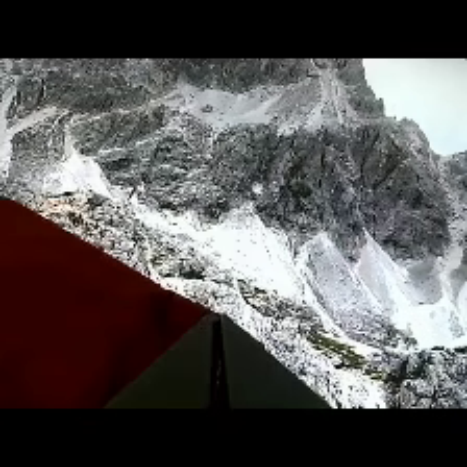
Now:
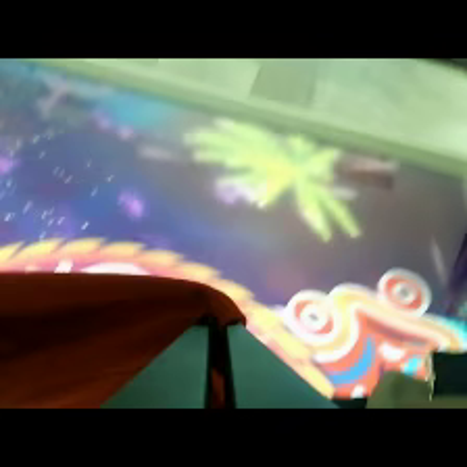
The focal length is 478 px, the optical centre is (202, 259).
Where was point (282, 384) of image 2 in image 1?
on the gripper
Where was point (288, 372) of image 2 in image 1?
on the gripper
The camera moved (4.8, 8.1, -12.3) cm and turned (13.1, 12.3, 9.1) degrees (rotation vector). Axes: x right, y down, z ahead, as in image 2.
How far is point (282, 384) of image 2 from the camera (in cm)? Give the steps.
Match in image 1: it moves with the camera, so can't triangulate
Depth ≈ 13.5 cm
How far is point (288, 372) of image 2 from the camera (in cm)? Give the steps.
Match in image 1: it moves with the camera, so can't triangulate
Depth ≈ 13.8 cm
